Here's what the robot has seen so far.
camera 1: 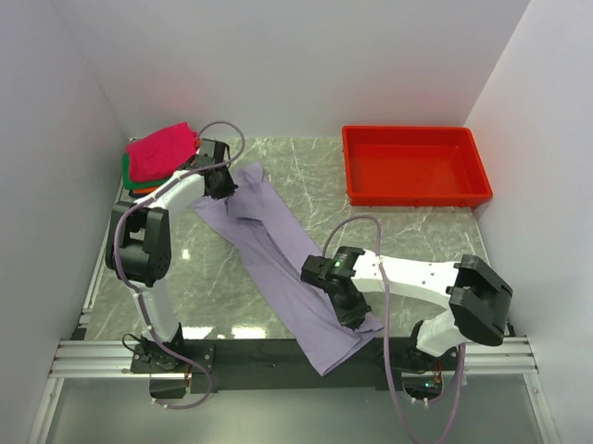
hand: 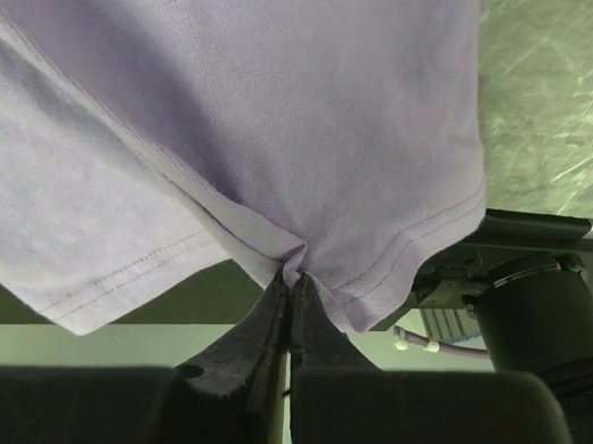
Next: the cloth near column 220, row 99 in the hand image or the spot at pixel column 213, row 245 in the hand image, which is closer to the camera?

The cloth near column 220, row 99 in the hand image.

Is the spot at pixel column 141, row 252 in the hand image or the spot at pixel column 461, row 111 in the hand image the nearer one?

The spot at pixel column 461, row 111 in the hand image.

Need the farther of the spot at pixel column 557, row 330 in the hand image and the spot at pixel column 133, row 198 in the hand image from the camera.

The spot at pixel column 557, row 330 in the hand image.

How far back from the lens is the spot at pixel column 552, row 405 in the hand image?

3.1 cm.

